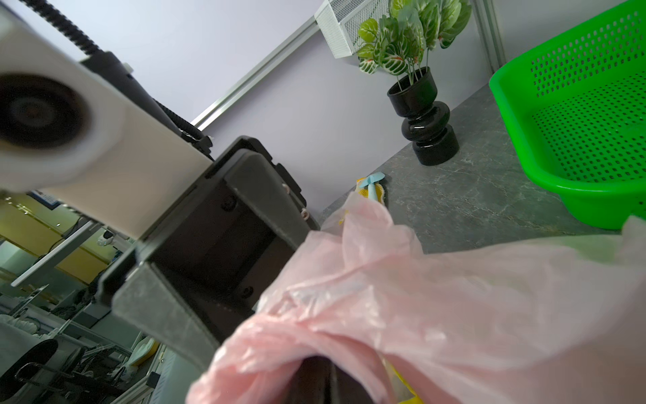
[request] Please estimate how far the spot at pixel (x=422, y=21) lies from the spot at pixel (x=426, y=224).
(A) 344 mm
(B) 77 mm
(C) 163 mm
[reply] (A)
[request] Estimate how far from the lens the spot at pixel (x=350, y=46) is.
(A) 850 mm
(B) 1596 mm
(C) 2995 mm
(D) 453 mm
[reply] (D)
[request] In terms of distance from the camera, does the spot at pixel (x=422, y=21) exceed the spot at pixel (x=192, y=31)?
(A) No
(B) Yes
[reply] (A)
